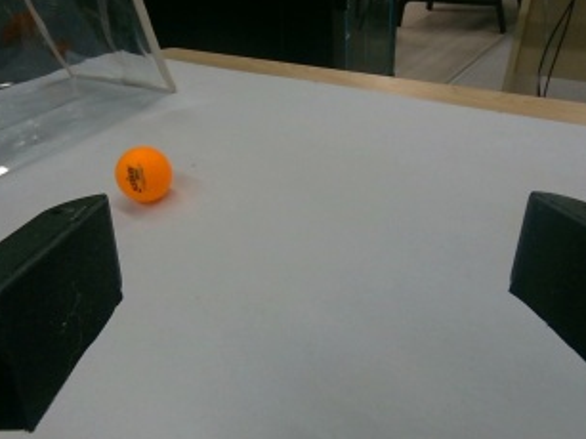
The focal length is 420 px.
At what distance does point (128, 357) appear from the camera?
7.96 inches

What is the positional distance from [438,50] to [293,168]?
108.33 inches

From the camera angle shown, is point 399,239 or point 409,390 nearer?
point 409,390

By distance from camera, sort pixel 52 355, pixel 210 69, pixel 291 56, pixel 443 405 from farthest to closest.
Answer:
pixel 291 56, pixel 210 69, pixel 443 405, pixel 52 355

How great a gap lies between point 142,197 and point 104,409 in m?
0.154

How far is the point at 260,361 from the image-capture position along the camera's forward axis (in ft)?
0.639

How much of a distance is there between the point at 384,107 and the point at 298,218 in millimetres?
190

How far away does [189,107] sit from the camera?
1.496 ft

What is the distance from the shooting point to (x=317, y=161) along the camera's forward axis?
0.338 metres

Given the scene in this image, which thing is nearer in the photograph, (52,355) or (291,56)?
(52,355)

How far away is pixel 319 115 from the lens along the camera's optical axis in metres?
0.410

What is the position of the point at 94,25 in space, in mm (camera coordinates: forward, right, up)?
(485, -236, 231)

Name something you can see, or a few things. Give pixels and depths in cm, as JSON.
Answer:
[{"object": "ball", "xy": [142, 174], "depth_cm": 28.6}]

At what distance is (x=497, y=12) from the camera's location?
307.3 centimetres

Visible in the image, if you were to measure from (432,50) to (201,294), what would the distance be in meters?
2.887

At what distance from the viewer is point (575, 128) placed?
340mm

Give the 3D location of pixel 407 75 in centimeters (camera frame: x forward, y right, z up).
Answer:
(236.9, 65.3, 82.3)

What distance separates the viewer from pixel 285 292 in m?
0.227
